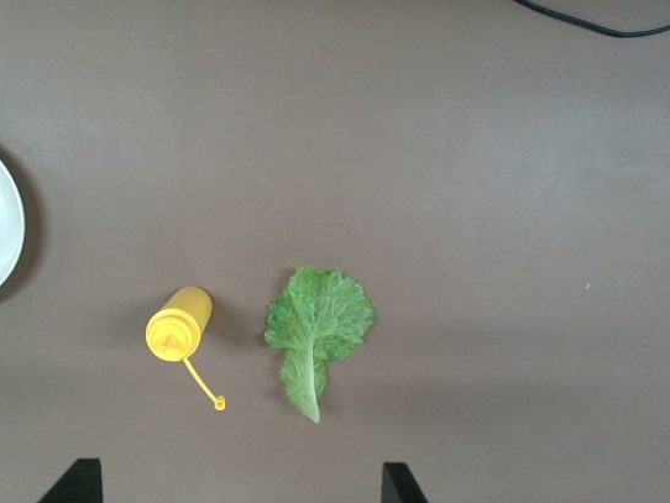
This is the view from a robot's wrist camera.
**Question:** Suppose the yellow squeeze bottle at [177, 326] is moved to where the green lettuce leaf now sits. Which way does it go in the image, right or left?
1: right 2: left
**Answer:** 1

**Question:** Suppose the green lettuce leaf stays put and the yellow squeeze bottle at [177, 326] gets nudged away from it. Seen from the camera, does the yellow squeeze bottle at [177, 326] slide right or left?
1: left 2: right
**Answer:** 1

